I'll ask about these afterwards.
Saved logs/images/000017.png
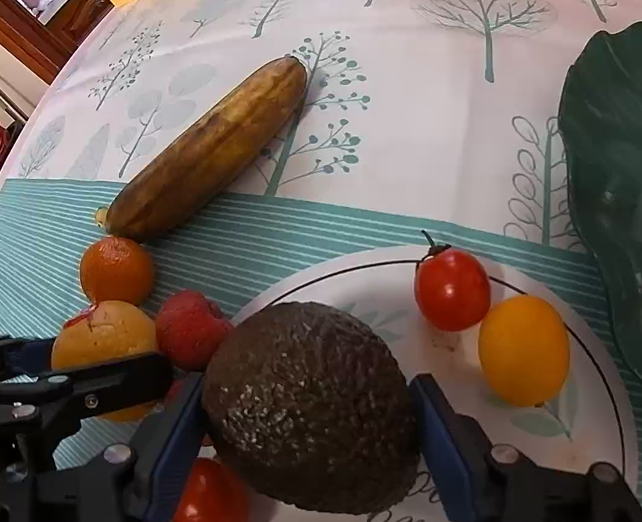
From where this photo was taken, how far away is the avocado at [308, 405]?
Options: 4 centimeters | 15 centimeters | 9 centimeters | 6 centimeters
9 centimeters

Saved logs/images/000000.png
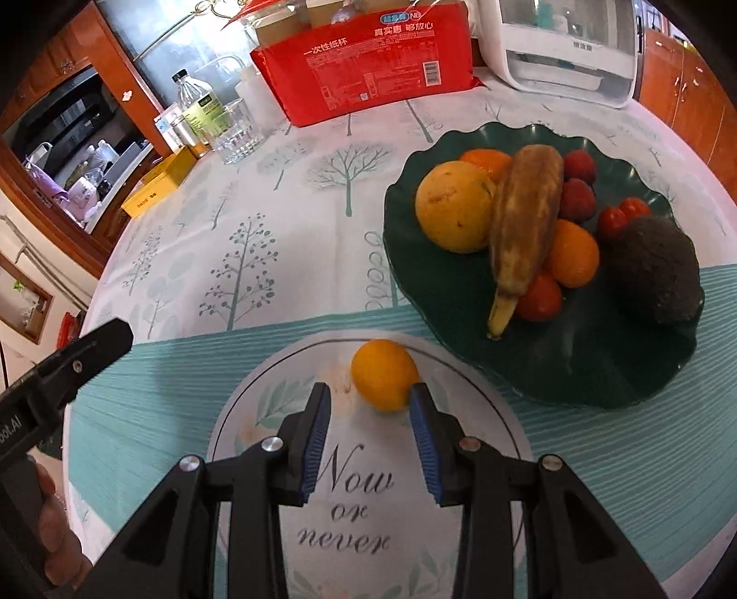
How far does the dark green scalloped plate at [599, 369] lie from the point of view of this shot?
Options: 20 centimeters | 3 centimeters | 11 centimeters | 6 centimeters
11 centimeters

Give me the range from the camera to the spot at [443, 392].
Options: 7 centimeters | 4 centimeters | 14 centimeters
14 centimeters

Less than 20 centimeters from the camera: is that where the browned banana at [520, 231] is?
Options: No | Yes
Yes

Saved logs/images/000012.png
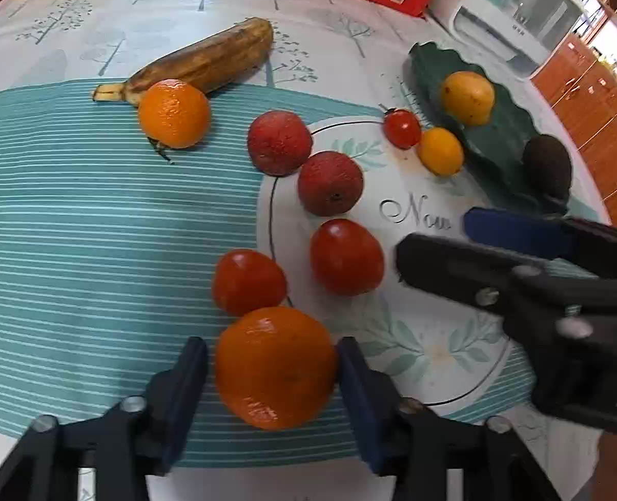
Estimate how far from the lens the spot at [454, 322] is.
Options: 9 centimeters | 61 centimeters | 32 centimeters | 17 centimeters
17 centimeters

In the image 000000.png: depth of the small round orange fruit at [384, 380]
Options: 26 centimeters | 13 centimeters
13 centimeters

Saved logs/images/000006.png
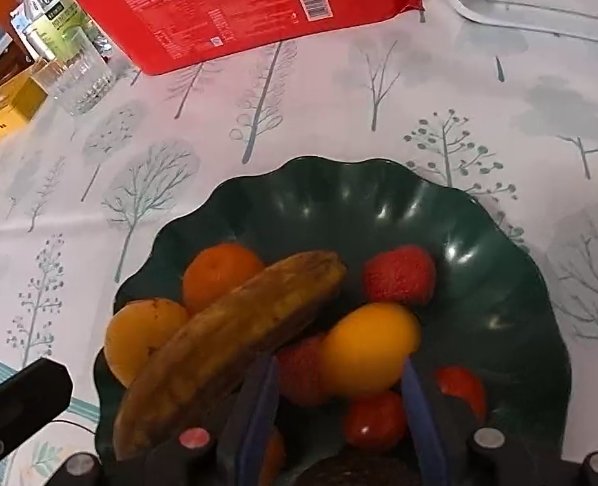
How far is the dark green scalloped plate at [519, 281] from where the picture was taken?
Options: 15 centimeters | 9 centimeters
15 centimeters

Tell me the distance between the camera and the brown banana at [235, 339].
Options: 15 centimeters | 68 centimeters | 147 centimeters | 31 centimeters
15 centimeters

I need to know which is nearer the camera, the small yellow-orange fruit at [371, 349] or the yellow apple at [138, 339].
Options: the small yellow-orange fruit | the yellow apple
the small yellow-orange fruit

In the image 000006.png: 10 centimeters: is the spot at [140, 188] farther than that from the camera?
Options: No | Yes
Yes

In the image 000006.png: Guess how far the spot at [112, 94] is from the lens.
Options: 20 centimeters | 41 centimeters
41 centimeters

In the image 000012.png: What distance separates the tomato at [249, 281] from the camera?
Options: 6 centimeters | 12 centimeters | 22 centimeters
12 centimeters

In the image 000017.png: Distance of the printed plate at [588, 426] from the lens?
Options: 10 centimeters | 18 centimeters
10 centimeters

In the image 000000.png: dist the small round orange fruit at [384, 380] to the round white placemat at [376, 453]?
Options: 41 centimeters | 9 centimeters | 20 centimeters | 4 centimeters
4 centimeters

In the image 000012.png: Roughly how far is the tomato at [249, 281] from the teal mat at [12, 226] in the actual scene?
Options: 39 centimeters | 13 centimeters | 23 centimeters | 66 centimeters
13 centimeters

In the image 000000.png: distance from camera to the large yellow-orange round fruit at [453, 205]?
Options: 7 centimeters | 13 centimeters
13 centimeters

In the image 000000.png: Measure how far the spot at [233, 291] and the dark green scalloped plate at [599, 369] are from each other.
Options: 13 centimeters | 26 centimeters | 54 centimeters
26 centimeters

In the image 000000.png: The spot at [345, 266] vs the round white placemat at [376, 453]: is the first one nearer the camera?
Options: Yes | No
No

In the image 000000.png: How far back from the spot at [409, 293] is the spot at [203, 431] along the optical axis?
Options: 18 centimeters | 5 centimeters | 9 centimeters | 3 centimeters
3 centimeters

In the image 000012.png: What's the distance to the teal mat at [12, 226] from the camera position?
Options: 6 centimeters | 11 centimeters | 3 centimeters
11 centimeters

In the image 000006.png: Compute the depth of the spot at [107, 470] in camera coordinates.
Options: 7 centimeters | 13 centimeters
7 centimeters

